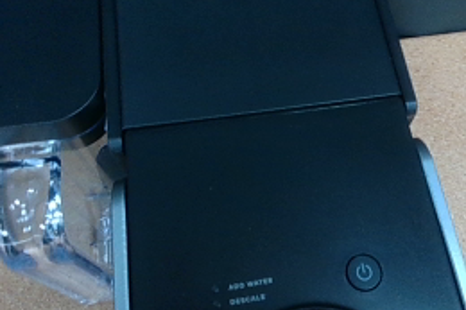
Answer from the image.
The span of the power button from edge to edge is 1.2 centimeters.
